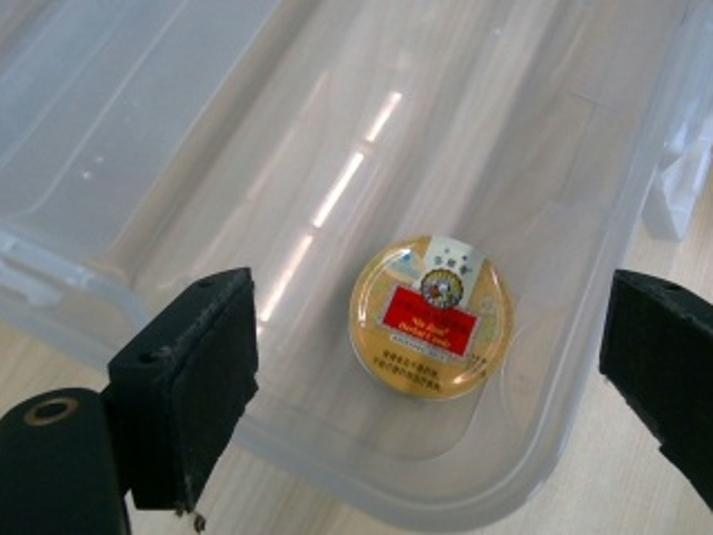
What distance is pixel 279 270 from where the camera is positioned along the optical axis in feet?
0.797

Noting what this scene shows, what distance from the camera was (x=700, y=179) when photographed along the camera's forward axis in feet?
0.606

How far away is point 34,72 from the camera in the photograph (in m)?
0.288

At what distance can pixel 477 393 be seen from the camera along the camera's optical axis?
219 millimetres

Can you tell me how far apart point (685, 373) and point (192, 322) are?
0.259ft

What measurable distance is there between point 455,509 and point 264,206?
0.559ft

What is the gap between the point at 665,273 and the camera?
0.231 metres

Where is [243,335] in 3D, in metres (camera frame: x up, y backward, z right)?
(-0.013, -0.092, -0.021)

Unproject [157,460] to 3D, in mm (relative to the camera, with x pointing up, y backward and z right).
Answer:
(-27, -69, -28)

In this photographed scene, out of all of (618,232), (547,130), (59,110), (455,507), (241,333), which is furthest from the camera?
(59,110)

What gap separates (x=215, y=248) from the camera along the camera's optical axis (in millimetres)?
249

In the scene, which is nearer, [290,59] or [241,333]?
[241,333]

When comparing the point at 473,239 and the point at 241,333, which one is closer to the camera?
the point at 241,333

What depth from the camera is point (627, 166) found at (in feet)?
0.820

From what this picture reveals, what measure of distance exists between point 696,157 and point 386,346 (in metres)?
0.148

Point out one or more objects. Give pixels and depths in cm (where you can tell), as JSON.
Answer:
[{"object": "clear plastic bin", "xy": [141, 168]}, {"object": "round gold tin", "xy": [428, 313], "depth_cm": 20.4}]

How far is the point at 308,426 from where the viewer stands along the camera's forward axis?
219mm

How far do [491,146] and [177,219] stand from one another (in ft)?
0.558
